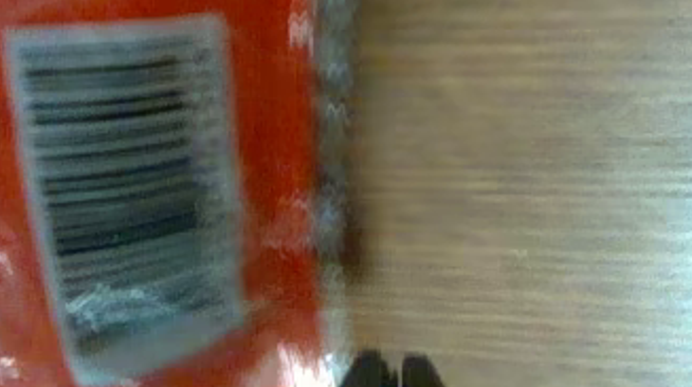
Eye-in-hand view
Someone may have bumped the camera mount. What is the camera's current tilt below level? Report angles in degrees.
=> 55
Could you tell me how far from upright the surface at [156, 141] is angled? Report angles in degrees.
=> 53
